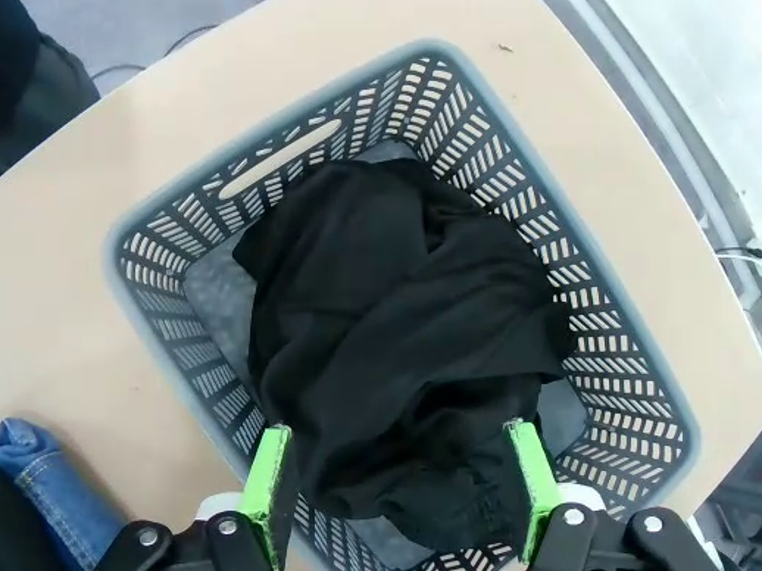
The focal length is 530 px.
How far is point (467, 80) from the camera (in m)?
0.283
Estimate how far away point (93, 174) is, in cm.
35.6
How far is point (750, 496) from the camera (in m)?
1.185
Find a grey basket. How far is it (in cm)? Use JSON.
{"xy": [422, 94], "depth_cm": 32.5}
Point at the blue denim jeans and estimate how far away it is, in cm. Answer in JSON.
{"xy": [86, 524], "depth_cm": 27.7}
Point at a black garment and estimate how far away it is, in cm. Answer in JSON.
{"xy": [409, 330], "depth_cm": 25.7}
